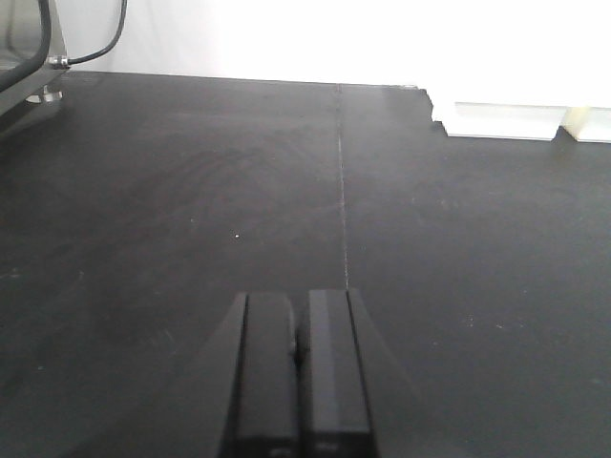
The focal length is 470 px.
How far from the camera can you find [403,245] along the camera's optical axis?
0.404 metres

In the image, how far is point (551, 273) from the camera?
37.8 cm

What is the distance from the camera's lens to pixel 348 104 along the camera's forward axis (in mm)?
694

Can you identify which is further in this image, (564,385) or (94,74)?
(94,74)

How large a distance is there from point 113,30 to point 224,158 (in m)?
0.388

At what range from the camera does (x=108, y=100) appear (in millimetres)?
679

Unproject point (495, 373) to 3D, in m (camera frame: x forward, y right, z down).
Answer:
(0.294, 0.123, 0.101)

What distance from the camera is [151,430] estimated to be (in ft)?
0.215

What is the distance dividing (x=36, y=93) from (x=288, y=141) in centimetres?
37.4

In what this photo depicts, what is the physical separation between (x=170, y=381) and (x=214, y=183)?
24.5 cm

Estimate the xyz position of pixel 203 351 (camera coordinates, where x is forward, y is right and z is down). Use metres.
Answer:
(0.090, -0.017, 0.027)

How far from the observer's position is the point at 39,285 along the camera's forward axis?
350 mm

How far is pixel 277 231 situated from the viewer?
417 millimetres

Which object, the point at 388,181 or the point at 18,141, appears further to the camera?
the point at 18,141

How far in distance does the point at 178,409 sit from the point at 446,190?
0.451 metres

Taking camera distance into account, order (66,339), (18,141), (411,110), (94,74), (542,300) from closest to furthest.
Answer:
1. (66,339)
2. (542,300)
3. (18,141)
4. (411,110)
5. (94,74)

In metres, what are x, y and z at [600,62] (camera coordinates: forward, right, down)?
(0.733, 0.471, -0.230)

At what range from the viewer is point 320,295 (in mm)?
106

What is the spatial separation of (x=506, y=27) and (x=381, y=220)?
1.537ft

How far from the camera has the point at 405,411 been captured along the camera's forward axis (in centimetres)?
7.2

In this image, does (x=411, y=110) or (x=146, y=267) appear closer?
(x=146, y=267)

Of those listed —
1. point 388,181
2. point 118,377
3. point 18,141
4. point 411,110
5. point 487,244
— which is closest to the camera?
point 118,377

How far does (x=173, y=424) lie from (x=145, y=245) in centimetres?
34.4
